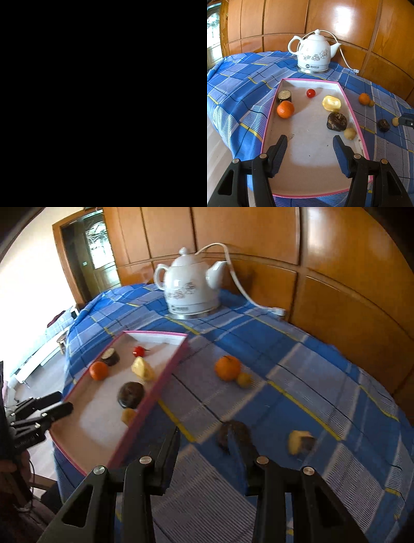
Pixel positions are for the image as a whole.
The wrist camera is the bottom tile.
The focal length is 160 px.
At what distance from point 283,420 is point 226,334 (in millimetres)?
218

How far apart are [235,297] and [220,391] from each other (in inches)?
14.86

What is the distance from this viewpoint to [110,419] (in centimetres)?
23.0

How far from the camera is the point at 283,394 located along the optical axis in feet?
0.78

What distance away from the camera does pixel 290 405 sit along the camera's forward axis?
225 millimetres

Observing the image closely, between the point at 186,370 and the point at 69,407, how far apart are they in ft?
0.67

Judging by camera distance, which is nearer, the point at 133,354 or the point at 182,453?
the point at 182,453

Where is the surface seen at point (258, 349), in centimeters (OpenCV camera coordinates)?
(11.0, -7.6, 30.1)

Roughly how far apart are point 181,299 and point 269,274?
0.836 ft

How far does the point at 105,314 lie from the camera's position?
0.57 meters

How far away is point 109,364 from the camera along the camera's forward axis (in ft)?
1.01

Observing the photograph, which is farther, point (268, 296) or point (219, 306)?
point (219, 306)

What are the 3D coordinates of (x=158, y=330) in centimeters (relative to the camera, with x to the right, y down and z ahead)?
(-11.5, -14.8, 37.9)

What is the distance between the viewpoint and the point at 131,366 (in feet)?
0.99

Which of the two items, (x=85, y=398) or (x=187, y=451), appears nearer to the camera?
(x=187, y=451)

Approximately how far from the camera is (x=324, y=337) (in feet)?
1.04

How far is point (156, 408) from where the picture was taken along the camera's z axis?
239mm

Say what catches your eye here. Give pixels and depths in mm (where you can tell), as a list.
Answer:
- dark fruit [240, 428]
- tray [166, 372]: 254 mm
- cloth [323, 388]: 233 mm
